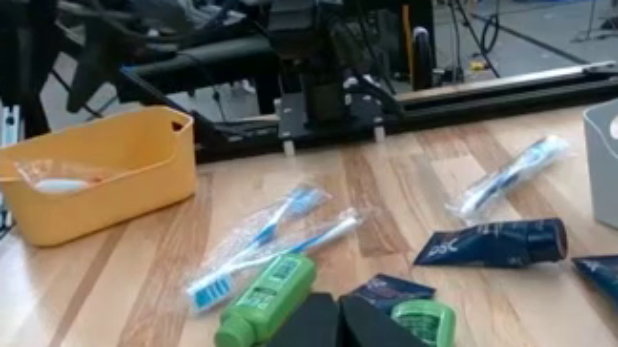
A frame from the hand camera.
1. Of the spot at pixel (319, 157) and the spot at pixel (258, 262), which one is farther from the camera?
The spot at pixel (319, 157) is the more distant one.
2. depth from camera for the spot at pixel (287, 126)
Estimated at 77.4 cm.
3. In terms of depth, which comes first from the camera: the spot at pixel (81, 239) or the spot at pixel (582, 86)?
Should be the spot at pixel (81, 239).
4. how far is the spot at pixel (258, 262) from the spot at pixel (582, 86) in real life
Roughly 49.9 cm in a straight line.
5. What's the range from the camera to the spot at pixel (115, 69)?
Roughly 51.6 cm.
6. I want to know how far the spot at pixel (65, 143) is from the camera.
Close to 67.7 cm.
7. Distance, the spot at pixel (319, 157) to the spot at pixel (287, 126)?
Close to 7.3 cm.
